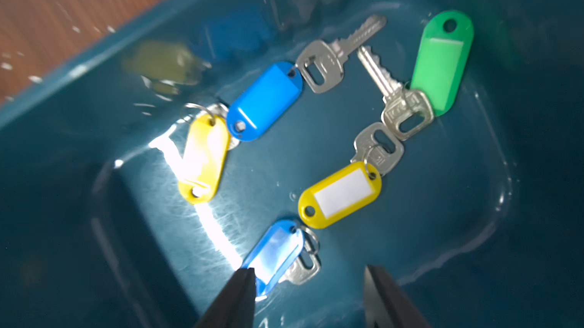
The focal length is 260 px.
To slide the green-tagged key at x=449, y=30 horizontally in the image until it touches the blue-tagged key at x=270, y=95, which way does the green-tagged key at x=449, y=30 move, right or left?
Answer:
Left.
If the photo were a map with north at the top, would the blue-tagged key at x=270, y=95 be south of the edge-on blue tag at x=278, y=249?
Answer:
No.
Shifting the green-tagged key at x=449, y=30 which way, left or right in the camera view, would widen the horizontal gap between it and the edge-on blue tag at x=278, y=249?
Answer:
Right.
If a banner gradually covered the image from the bottom up, which of the edge-on blue tag at x=278, y=249 or the green-tagged key at x=449, y=30 would be hidden first?
Answer:
The edge-on blue tag.
